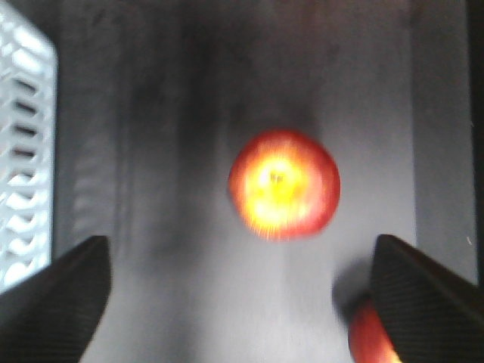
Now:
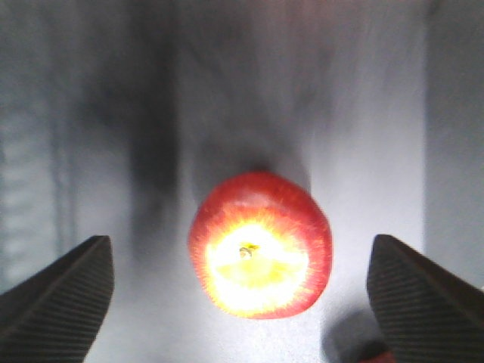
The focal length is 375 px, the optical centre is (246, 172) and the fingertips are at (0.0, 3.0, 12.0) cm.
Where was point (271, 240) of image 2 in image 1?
[294, 168]
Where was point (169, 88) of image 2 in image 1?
[211, 76]
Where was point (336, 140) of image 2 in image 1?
[342, 117]
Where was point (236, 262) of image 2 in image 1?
[267, 186]
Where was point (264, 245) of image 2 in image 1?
[288, 173]
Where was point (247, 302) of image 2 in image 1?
[275, 218]
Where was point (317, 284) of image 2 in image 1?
[328, 205]
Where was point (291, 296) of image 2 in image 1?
[308, 212]
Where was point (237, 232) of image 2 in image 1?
[268, 162]
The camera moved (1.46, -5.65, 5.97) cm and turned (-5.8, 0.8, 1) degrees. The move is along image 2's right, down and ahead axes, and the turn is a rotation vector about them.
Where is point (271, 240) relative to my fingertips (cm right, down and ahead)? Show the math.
Match in image 1: (294, 168)
Lens distortion: small
Corrected for the turn = (294, 168) rotated by (5.8, -0.8, -1) degrees = (289, 129)
Shift in y = 129 − 240 = -111 px
Pixels from centre = 129 − 172 = -43 px
Depth = (focal length × move down − pixels from centre × move ahead) ÷ shift = (375 × (-5.65) − (-43) × 5.97) ÷ (-111) = (-2118.75 − (-256.71)) ÷ (-111) = -1862.04 ÷ (-111) = 16.8 cm
Right of the camera = (x − centre x) × depth ÷ focal length = (271 − 246) × 16.8 ÷ 375 = 1.1 cm
Down from the camera = (y − centre y) × depth ÷ focal length = (240 − 172) × 16.8 ÷ 375 = 3.0 cm
From the fingertips = (right, down, depth) − fingertips = (1.1, 3.0, 16.8) − (0.0, 3.0, 12.0) = (1.1, 0.0, 4.8) cm
Would the fingertips close on that exact spot? no
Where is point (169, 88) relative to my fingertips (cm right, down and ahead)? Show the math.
Match in image 1: (211, 76)
Lens distortion: small
Corrected for the turn = (211, 76) rotated by (5.8, -0.8, -1) degrees = (202, 35)
Shift in y = 35 − 88 = -53 px
Pixels from centre = 35 − 172 = -137 px
Depth = (focal length × move down − pixels from centre × move ahead) ÷ shift = (375 × (-5.65) − (-137) × 5.97) ÷ (-53) = (-2118.75 − (-817.89)) ÷ (-53) = -1300.86 ÷ (-53) = 24.5 cm
Right of the camera = (x − centre x) × depth ÷ focal length = (169 − 246) × 24.5 ÷ 375 = -5.0 cm
Down from the camera = (y − centre y) × depth ÷ focal length = (88 − 172) × 24.5 ÷ 375 = -5.5 cm
From the fingertips = (right, down, depth) − fingertips = (-5.0, -5.5, 24.5) − (0.0, 3.0, 12.0) = (-5.0, -8.5, 12.5) cm
Would the fingertips close on that exact spot? no
